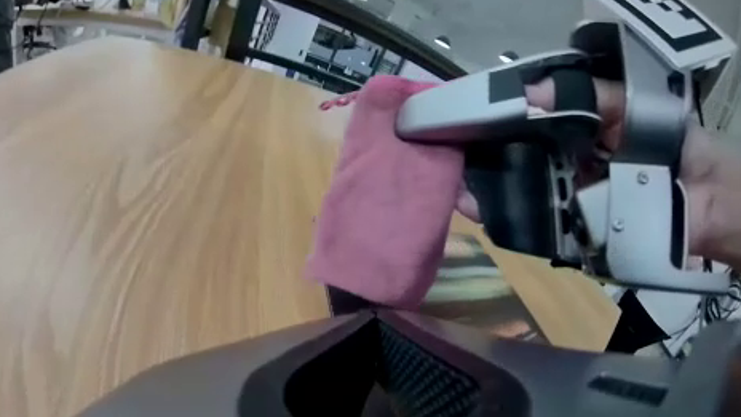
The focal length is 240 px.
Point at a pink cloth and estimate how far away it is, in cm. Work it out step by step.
Position in the image: (388, 205)
Endpoints: (334, 172), (453, 208)
Apparent span = sqrt((453 - 334)^2 + (208 - 172)^2) = 124 px
Physical span: about 7.6 cm
Distance from the camera = focal length * physical span / apparent span = 240 * 7.6 / 124 = 14.7 cm
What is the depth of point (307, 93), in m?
0.550
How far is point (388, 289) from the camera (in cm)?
13.6
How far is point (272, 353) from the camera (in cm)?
6.8
